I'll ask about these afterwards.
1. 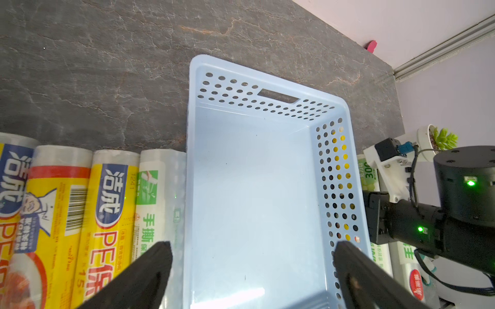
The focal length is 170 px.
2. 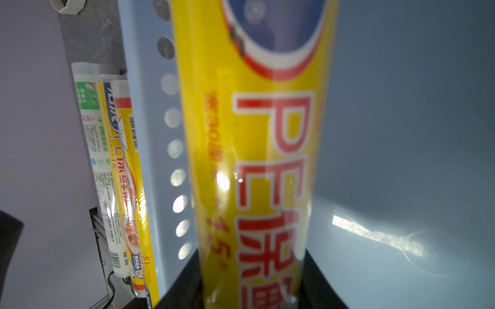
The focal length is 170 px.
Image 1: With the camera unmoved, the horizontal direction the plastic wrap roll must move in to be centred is right.
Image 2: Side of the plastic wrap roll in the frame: left.
